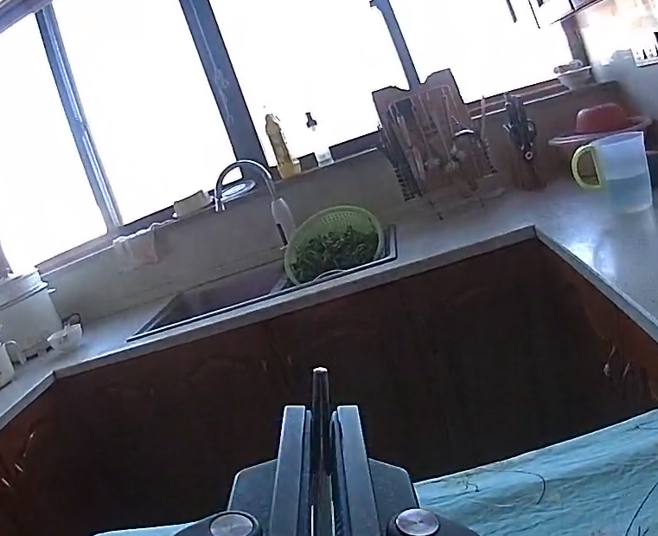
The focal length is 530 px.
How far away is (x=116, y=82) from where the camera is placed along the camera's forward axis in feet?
5.897

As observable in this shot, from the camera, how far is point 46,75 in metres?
1.797

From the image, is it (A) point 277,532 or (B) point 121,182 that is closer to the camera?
(A) point 277,532

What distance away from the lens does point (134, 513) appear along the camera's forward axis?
1.459 metres

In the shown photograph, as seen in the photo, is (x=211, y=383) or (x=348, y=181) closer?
(x=211, y=383)

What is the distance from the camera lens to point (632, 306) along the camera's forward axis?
24.73 inches

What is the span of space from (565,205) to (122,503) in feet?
4.980

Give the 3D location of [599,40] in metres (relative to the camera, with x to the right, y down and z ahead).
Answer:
(0.901, -0.758, 1.491)

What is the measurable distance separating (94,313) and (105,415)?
590mm

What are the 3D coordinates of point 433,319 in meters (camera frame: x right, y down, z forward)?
(0.243, 0.120, 1.218)

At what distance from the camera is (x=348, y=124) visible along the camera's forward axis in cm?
176.4

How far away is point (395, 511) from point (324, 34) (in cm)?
182.6

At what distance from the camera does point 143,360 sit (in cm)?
133.4

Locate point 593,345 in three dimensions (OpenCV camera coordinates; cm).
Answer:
(49.5, 14.2, 90.2)

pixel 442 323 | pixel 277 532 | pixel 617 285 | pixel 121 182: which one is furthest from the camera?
pixel 121 182

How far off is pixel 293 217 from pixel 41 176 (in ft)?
3.585

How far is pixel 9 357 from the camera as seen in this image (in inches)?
59.08

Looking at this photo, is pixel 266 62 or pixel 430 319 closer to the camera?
pixel 430 319

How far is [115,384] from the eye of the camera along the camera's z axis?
1362 millimetres

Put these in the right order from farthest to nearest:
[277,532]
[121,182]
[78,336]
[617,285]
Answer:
1. [121,182]
2. [78,336]
3. [617,285]
4. [277,532]

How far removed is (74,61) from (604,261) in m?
1.908

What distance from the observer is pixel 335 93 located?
5.714 feet

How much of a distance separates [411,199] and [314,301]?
0.489 metres
